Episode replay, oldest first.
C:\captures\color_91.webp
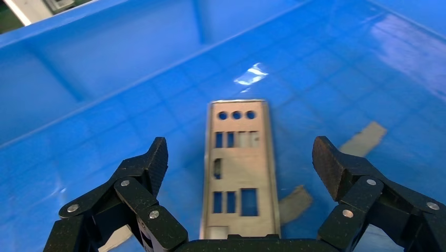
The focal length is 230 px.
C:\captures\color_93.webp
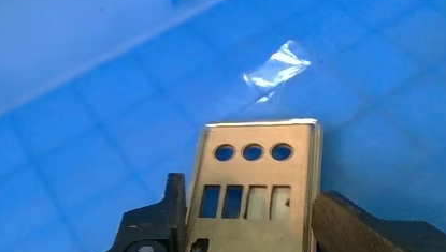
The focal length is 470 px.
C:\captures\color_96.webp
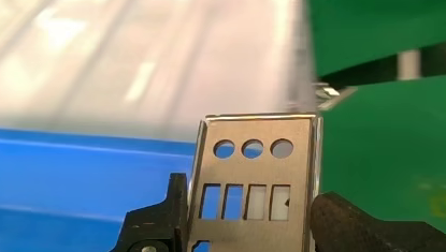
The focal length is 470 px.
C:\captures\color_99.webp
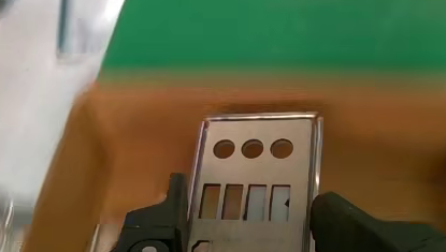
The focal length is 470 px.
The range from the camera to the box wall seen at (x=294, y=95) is 220 millimetres.
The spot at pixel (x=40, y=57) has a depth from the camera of 501 millimetres.
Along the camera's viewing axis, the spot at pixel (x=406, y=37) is 331 millimetres out.
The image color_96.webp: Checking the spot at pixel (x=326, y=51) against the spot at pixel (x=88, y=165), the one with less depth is the spot at pixel (x=88, y=165).
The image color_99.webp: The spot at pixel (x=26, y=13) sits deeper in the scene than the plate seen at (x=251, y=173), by 376 millimetres.
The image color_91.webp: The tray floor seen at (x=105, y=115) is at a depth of 274 millimetres.
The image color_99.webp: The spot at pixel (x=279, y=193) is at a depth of 168 millimetres.
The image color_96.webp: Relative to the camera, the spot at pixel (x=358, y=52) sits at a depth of 1448 millimetres.
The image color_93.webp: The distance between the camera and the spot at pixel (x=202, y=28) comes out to 280 millimetres.
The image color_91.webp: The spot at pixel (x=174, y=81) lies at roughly 294 millimetres from the camera.
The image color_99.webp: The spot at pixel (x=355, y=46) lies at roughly 329 millimetres from the camera.
